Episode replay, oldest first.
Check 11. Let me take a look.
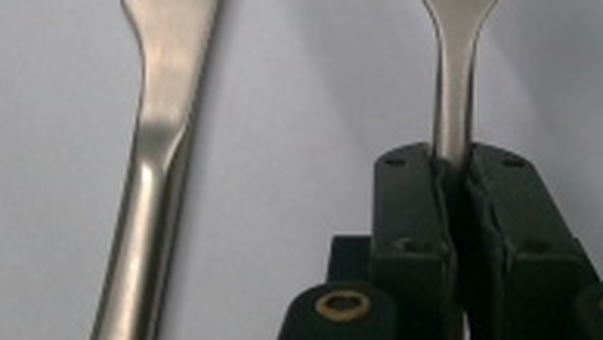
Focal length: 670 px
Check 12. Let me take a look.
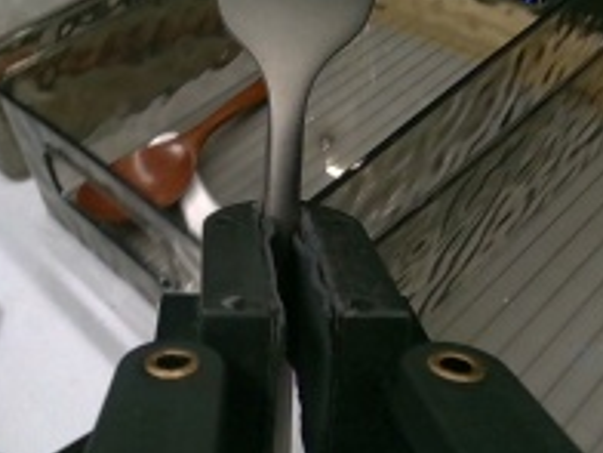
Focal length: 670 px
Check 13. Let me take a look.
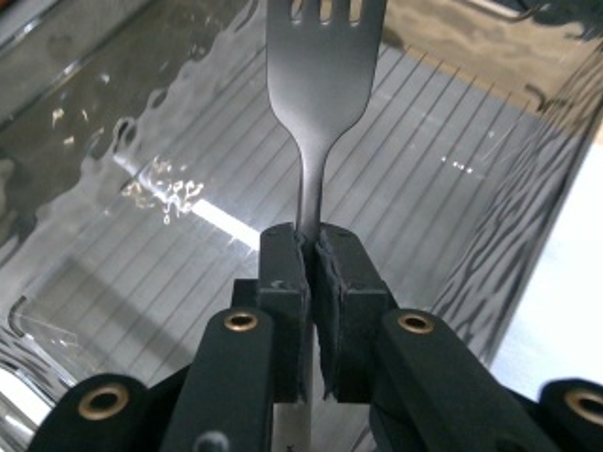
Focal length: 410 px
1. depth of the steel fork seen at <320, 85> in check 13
9.6cm
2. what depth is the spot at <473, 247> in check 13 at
17.9cm
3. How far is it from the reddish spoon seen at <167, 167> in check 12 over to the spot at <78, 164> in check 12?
7.2cm
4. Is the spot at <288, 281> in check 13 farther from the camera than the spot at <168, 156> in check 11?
No
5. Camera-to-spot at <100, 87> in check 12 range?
33.8cm
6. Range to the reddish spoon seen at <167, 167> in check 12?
31.5cm
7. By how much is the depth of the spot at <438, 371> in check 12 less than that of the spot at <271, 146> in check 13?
13.7cm
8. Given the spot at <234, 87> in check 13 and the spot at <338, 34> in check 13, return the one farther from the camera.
The spot at <234, 87> in check 13
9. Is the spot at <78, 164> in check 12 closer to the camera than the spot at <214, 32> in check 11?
No
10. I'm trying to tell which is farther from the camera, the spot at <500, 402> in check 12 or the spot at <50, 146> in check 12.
The spot at <50, 146> in check 12
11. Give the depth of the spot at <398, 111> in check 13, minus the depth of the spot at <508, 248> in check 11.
14.9cm
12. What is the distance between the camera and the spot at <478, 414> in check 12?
6.5cm
